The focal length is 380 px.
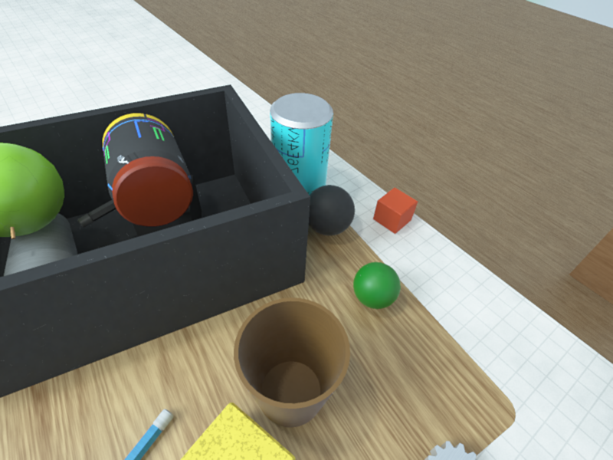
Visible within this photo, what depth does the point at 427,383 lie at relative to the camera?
32.9 centimetres

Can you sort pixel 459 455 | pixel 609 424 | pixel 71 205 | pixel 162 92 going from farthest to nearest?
1. pixel 162 92
2. pixel 71 205
3. pixel 609 424
4. pixel 459 455

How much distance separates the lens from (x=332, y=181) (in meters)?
0.505

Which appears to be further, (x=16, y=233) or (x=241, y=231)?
(x=16, y=233)

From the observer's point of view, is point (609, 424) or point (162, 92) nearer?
point (609, 424)

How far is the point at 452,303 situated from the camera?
1.262ft

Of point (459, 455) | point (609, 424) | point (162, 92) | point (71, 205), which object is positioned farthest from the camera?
point (162, 92)

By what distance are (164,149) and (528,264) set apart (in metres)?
1.628

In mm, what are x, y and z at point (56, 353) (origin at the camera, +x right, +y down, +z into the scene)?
(-197, 97, 300)

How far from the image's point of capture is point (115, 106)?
383mm

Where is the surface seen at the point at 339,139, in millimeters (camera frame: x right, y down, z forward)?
(180, -502, 2106)

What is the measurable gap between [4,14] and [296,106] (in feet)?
2.831

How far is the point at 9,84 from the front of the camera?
63.7 cm

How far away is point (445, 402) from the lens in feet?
1.046

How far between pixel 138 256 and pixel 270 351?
128mm

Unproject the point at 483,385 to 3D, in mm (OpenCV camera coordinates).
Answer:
(153, 134, 330)

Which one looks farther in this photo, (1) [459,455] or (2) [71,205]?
(2) [71,205]

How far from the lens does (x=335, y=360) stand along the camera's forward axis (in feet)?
0.922

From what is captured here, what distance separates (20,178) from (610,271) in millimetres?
1743

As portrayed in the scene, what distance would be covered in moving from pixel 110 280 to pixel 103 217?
199mm

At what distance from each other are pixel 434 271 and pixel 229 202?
0.250 metres

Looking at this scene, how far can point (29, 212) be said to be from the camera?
30.7cm

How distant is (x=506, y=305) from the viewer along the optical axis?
0.386 metres
